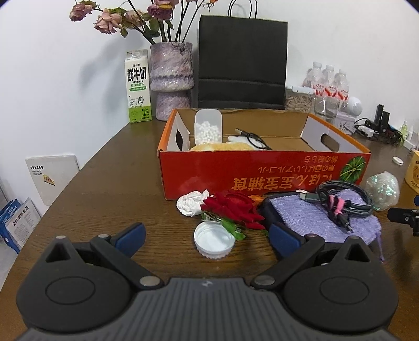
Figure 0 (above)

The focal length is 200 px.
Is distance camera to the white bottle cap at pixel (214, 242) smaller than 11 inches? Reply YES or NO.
YES
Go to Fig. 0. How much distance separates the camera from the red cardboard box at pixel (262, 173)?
9.4 inches
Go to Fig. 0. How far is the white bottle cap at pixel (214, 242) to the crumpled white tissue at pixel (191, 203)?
2.5 inches
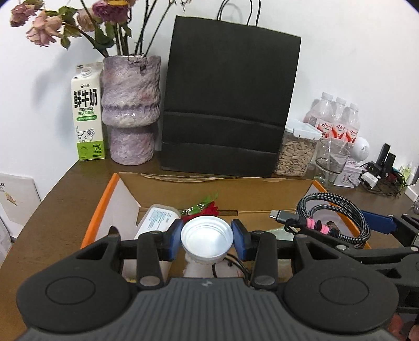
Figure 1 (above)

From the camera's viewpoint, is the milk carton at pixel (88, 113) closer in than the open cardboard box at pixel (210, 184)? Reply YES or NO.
NO
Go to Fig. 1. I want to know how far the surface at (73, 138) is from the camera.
19.3 inches
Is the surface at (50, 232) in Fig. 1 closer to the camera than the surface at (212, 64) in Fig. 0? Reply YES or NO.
YES
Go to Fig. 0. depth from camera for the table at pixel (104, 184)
11.4 inches
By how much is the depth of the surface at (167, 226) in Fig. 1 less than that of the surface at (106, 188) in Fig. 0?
3.2 inches
